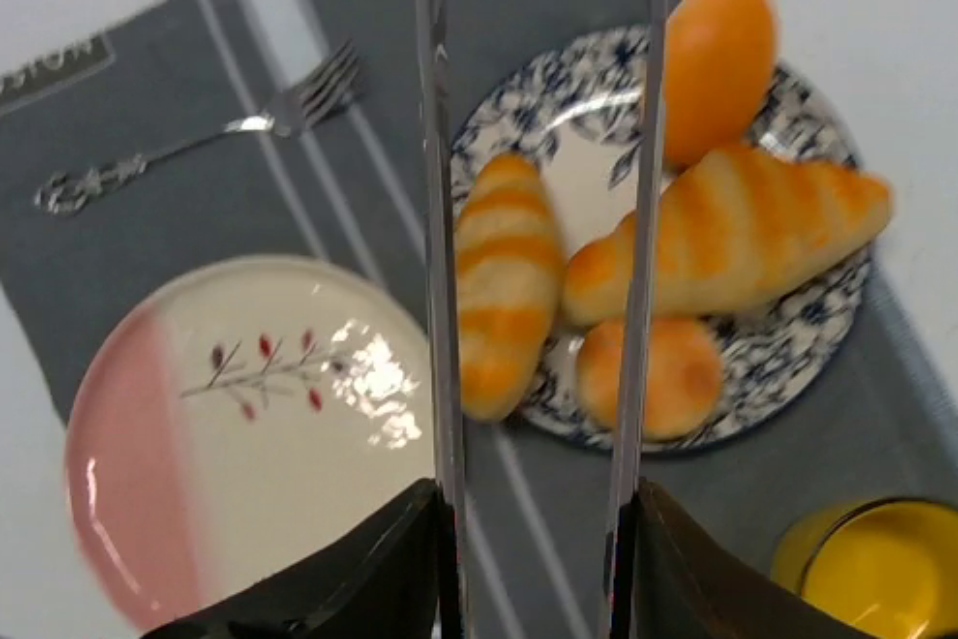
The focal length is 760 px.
- Euclidean distance to the pink-and-white plate located at (252,413) from fingertips: 0.29 m
- fingertip distance (the yellow mug): 0.28 m
- the golden bread roll located at (755,223) lateral side: Right
- distance from fingertips to the blue-patterned plate located at (566,111): 0.30 m
